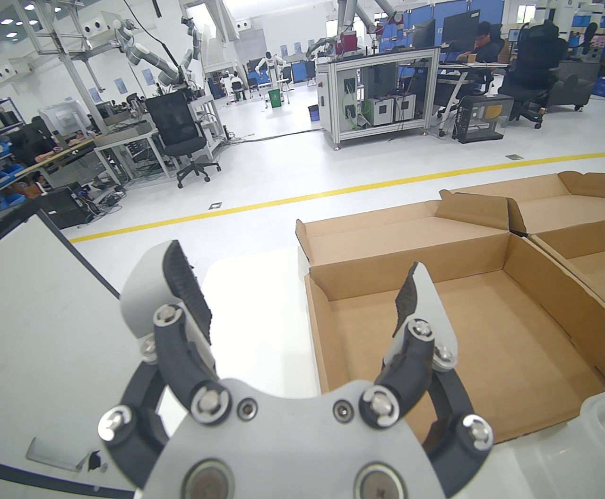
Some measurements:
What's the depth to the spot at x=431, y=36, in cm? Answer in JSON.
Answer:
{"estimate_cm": 234.2}
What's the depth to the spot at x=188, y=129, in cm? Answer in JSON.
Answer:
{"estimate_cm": 293.4}
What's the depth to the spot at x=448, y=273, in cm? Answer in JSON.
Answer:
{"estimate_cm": 34.7}
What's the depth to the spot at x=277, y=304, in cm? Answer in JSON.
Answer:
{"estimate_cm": 39.6}
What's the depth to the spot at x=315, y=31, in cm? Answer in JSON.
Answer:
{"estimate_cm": 478.4}
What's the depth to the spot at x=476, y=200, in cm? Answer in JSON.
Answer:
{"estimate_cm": 39.2}
